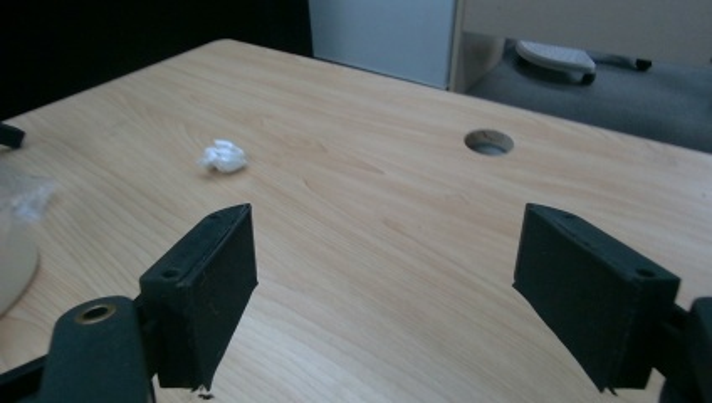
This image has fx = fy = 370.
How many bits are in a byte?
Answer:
Eight bits
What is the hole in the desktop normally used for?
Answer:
It is normally used to pass cables through the desk.
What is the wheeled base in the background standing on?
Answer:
The wheeled base is on the grey floor.
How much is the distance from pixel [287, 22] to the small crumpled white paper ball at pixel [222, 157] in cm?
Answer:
Approx. 132.3 centimeters.
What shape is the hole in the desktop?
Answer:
Round
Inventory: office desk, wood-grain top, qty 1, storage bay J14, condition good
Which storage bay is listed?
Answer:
Bay J14
